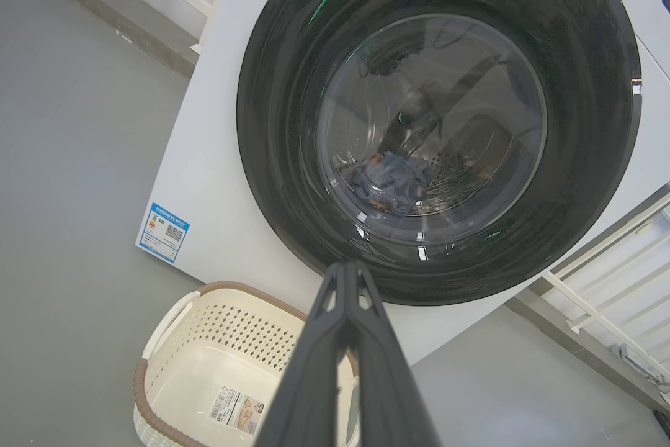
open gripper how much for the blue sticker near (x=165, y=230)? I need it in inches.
2.7 in.

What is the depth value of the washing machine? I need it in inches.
15.9 in.

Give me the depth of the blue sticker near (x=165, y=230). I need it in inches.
19.6 in.

